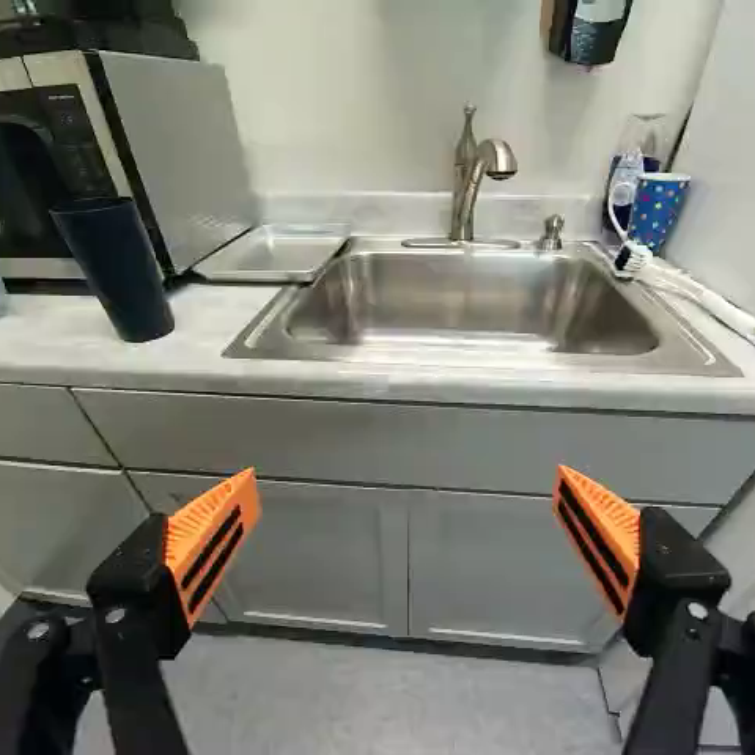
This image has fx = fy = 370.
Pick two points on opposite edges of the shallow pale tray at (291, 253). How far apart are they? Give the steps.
Actual size ~ 22.6 cm
Edges: (211, 255), (336, 252)
Size in pixels = sqrt((336 - 211)**2 + (255 - 252)**2) = 125 px
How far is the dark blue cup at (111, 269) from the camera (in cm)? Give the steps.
Actual size ~ 7.8 cm
Edges: (87, 281), (153, 251)
Size in pixels = sqrt((153 - 87)**2 + (281 - 251)**2) = 72 px
Distance = focal length * actual size / size in pixels = 370 * 7.8 / 72 = 40.1 cm
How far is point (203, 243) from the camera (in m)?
0.64
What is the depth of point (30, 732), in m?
0.08
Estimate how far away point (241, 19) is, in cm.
66.4
